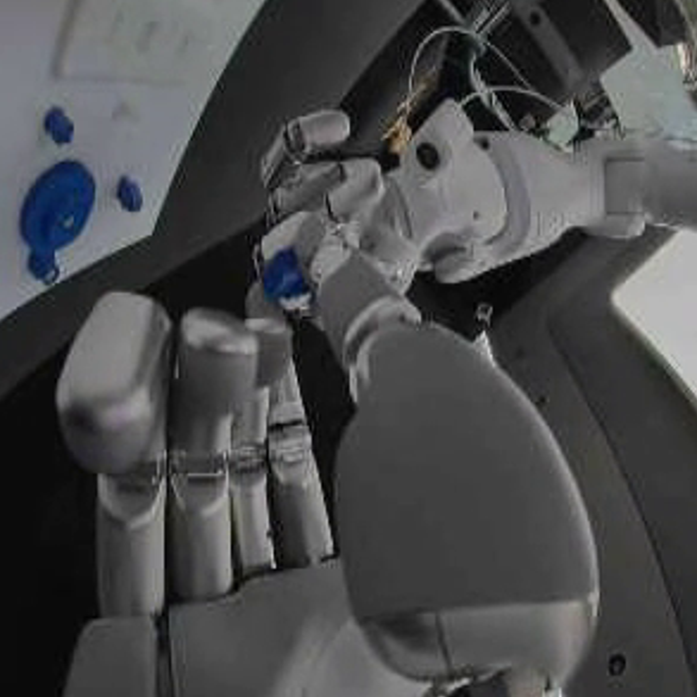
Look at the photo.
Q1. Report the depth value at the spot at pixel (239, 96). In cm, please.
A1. 29.6

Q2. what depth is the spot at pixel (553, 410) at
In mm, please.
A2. 2003

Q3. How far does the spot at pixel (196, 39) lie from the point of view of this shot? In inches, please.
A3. 6.9

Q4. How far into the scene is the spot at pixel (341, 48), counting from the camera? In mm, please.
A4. 404

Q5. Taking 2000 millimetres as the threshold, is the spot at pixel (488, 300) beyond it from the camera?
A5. yes

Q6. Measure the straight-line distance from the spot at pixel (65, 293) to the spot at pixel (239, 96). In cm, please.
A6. 24.2

